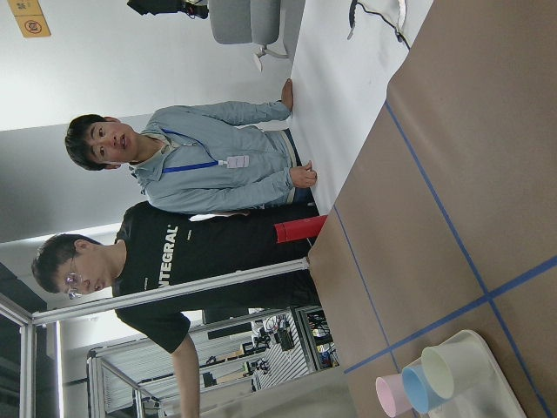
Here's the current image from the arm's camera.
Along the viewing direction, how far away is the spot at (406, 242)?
The z-distance from the camera to the spot at (406, 242) is 0.79 meters.
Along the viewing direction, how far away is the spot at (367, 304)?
The z-distance from the camera to the spot at (367, 304) is 1.01 meters.
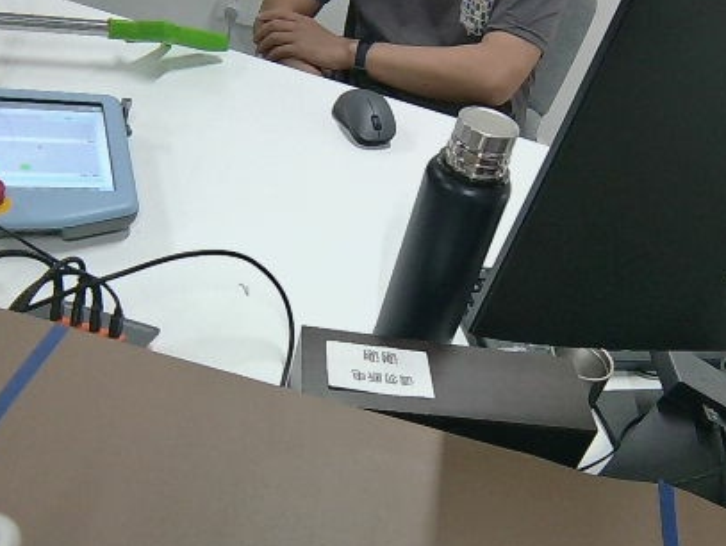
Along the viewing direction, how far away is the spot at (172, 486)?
The z-distance from the camera to the spot at (172, 486) is 0.45 meters.
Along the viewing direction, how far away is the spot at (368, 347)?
The z-distance from the camera to the spot at (368, 347) is 0.63 meters.
